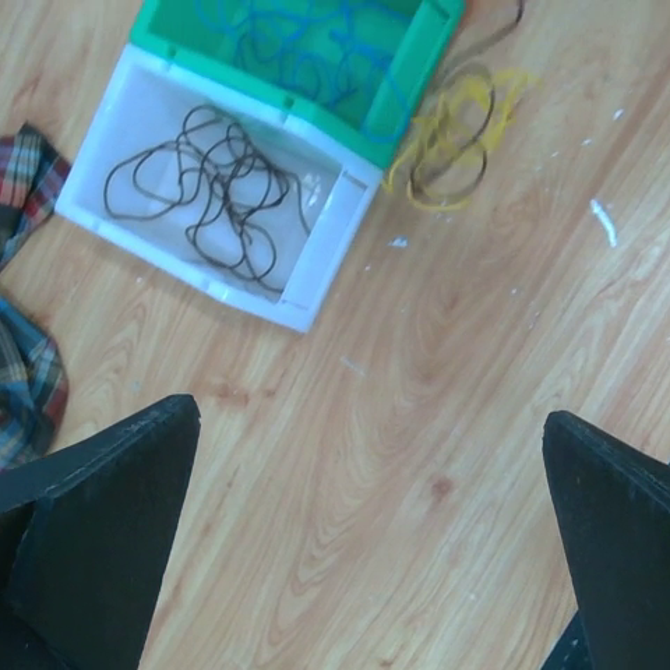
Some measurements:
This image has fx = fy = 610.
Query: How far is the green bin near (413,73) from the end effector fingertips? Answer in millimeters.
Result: 307 millimeters
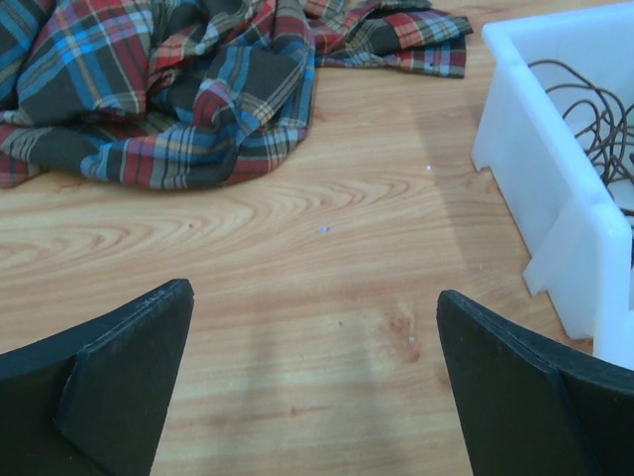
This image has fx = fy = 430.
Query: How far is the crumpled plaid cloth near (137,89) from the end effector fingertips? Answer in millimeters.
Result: 219 millimeters
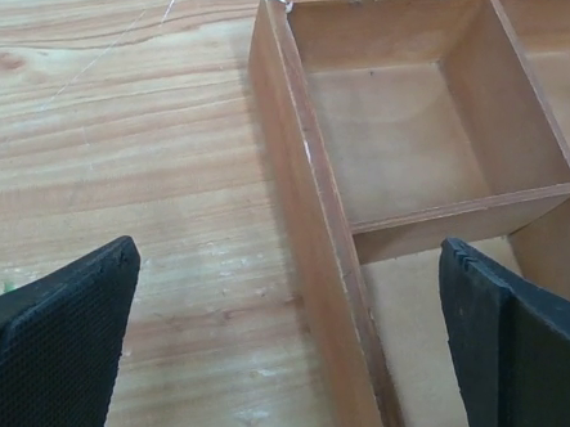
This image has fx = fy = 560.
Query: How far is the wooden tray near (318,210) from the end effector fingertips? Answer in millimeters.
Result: 20 millimeters
